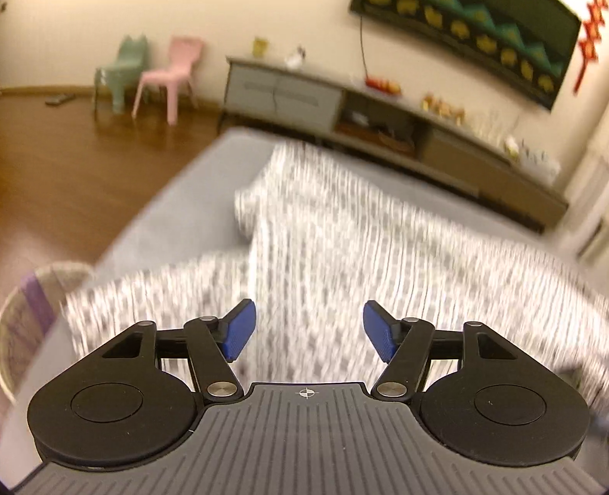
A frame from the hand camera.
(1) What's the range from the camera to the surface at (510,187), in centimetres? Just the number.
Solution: 141.5
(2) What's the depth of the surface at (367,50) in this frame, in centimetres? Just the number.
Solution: 141.7
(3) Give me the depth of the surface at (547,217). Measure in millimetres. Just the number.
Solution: 1458
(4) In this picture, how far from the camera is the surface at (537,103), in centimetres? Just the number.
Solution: 126.0
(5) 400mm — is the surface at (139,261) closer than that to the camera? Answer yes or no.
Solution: Yes.
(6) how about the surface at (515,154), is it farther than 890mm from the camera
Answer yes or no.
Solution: Yes.
